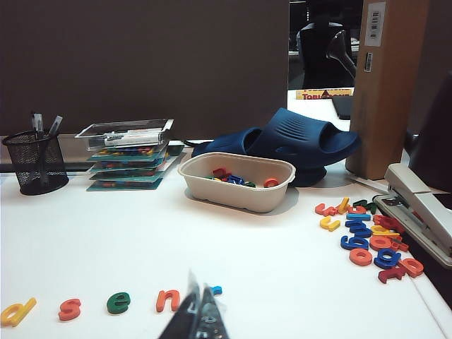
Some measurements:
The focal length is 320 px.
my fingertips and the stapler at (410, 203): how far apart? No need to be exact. 0.40 m
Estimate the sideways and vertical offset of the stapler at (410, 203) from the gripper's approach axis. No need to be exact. 0.23 m to the right, 0.17 m down
